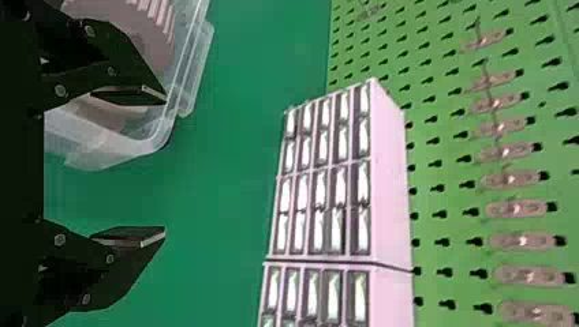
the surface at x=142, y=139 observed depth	31cm
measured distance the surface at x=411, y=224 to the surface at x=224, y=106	42cm
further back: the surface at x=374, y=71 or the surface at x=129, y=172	the surface at x=374, y=71
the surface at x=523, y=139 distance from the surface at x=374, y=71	37cm
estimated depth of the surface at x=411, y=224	56cm
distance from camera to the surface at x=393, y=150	56cm
